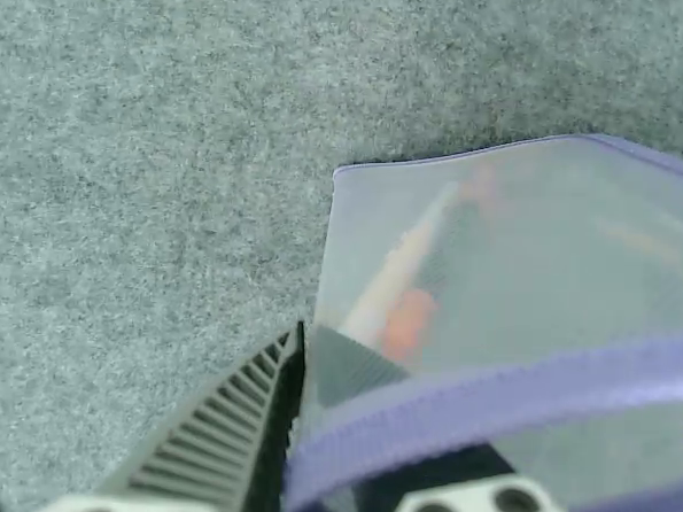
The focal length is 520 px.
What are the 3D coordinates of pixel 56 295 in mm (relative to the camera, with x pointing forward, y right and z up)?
(261, -142, -20)

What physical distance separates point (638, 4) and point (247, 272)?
253 millimetres

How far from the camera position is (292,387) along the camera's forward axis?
0.320 feet

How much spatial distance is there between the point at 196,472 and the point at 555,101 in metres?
0.268

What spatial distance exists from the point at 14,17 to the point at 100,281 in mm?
137

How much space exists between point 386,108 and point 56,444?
239mm

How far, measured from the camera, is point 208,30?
0.263m

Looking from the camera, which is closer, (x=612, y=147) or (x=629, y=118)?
(x=612, y=147)

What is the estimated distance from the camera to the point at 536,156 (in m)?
0.232

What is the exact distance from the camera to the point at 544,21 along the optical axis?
0.273 m

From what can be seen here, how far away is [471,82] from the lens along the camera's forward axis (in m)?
0.272

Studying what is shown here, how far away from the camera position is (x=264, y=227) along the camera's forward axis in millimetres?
267

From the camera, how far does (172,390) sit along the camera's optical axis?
266mm

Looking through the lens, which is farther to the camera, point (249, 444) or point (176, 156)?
point (176, 156)

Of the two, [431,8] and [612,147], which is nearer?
[612,147]

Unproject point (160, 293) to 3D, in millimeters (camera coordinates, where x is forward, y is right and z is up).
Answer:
(264, -92, -19)

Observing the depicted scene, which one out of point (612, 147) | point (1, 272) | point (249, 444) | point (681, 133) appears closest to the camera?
point (249, 444)

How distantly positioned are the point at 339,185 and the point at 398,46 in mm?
78

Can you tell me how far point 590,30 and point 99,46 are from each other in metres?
0.253

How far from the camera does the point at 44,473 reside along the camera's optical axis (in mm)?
263

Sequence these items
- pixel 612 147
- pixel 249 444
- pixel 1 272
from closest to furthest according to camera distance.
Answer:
pixel 249 444, pixel 612 147, pixel 1 272

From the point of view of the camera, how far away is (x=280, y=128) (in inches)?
10.48

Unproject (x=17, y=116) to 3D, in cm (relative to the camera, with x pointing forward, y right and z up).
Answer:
(25.8, -15.9, 6.9)
